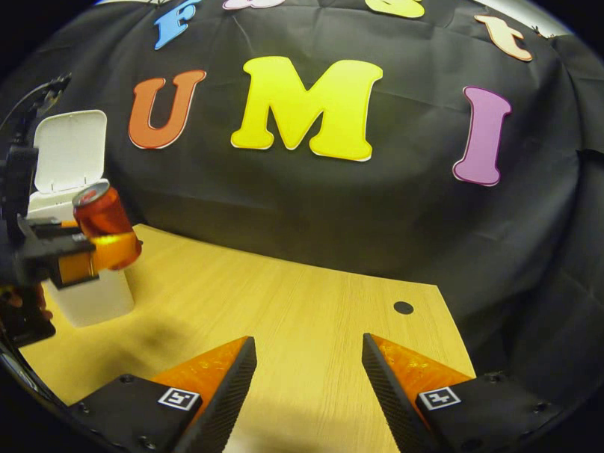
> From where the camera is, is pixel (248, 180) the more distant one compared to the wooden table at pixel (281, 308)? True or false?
True
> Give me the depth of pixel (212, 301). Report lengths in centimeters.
46.6 cm
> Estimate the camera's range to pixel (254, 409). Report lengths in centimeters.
24.3 cm
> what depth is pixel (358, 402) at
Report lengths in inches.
10.5 in
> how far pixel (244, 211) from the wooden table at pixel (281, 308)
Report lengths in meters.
0.295 m
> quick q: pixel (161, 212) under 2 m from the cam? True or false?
True
